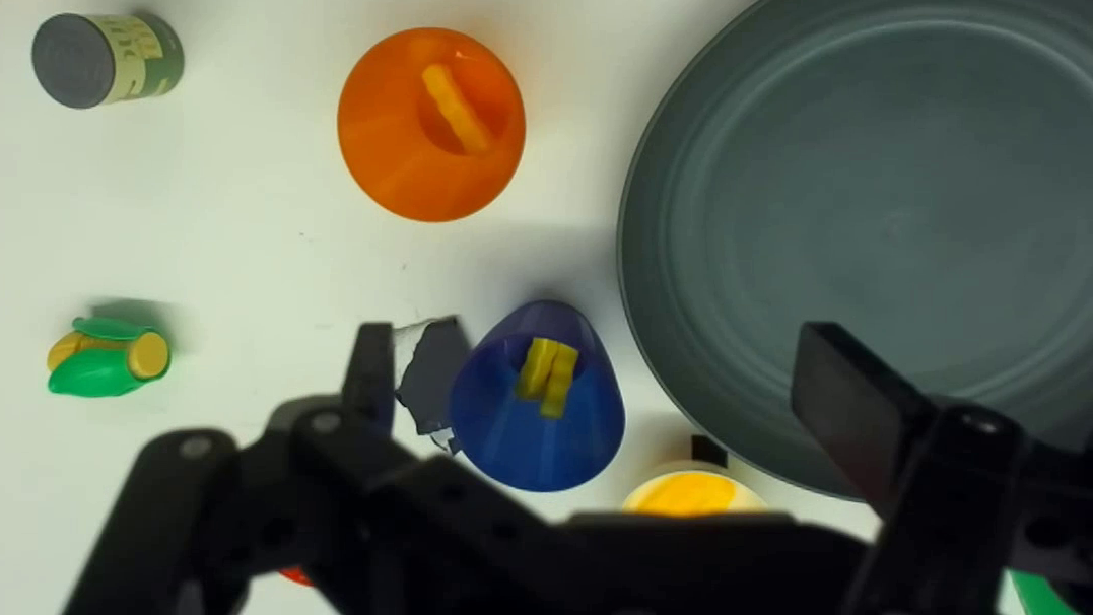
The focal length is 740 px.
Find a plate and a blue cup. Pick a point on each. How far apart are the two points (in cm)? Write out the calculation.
Plate: at (890, 210), depth ≈ 34.5 cm
Blue cup: at (540, 446), depth ≈ 36.1 cm
Gap in the image plane ≈ 19.6 cm
Depth gap = 36.1 − 34.5 = 1.6 cm
Distance = √(gap in the image plane² + depth gap²) = √(19.6² + 1.6²) = 19.7 cm
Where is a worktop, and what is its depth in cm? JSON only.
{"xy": [250, 220], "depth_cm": 42.1}
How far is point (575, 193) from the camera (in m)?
0.377
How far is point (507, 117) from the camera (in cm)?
33.9
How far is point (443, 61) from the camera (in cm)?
35.7
